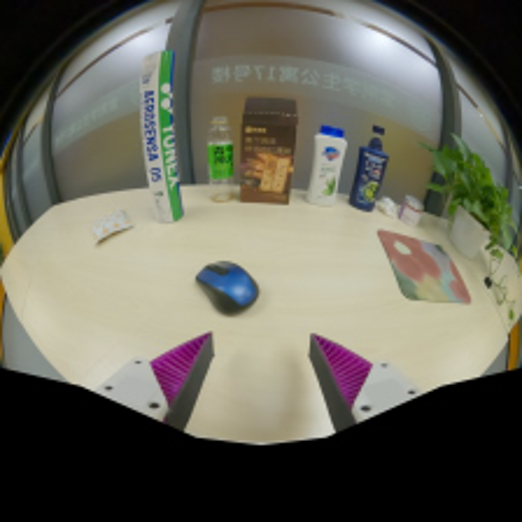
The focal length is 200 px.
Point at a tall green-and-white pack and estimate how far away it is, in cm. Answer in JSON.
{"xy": [166, 166], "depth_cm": 32.8}
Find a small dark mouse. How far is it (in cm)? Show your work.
Pixel: (231, 290)
Edge pixels: (213, 300), (244, 269)
Size in the image = √((244 - 213)² + (300 - 269)²) = 44 px
True size ≈ 5.5 cm
Distance = focal length · true size / size in the image = 200 · 5.5 / 44 = 25.0 cm
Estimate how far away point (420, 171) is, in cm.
54.0
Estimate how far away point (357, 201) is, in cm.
48.1
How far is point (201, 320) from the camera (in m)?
0.241
